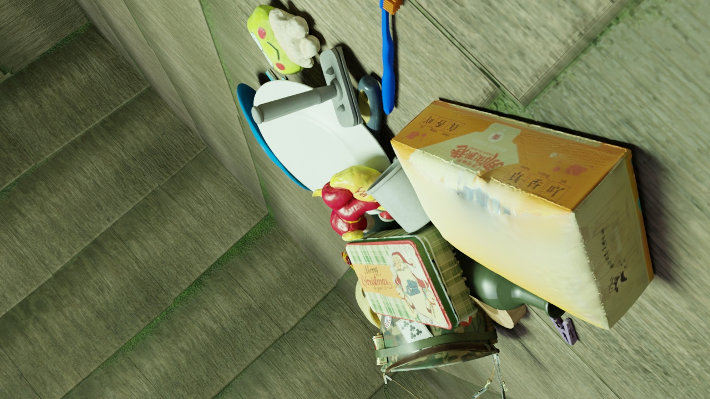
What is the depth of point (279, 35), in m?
0.590
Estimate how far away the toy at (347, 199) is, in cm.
66.1
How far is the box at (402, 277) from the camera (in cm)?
64.6
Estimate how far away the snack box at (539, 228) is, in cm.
43.2
